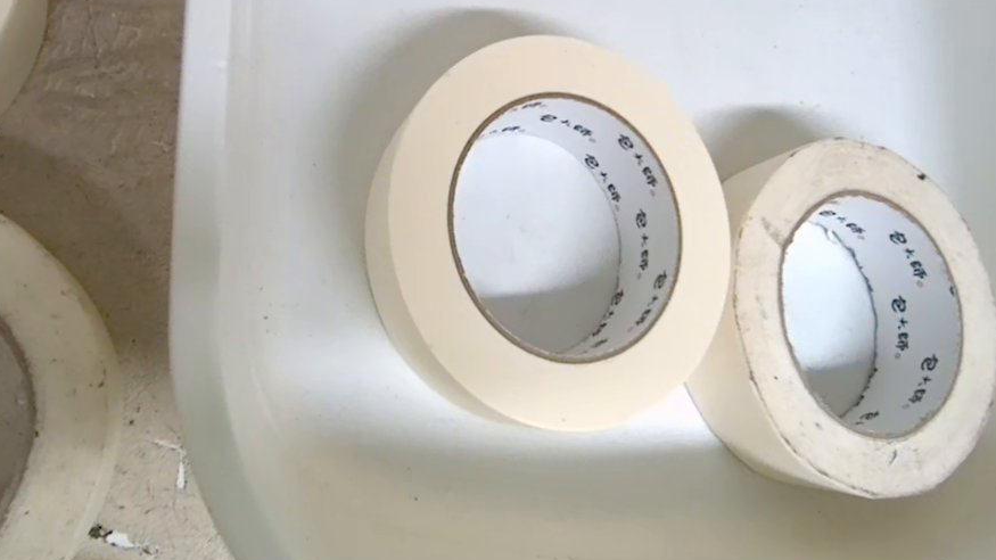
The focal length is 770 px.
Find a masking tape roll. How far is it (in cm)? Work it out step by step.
Position in the image: (551, 89)
Edges: (547, 36), (547, 428)
Apparent size = 428 − 36 = 392 px
True size ≈ 11.5 cm
Depth = focal length × true size ÷ apparent size = 770 × 11.5 ÷ 392 = 22.6 cm
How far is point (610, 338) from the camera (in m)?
0.25
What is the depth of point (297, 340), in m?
0.24
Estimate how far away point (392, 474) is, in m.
0.24
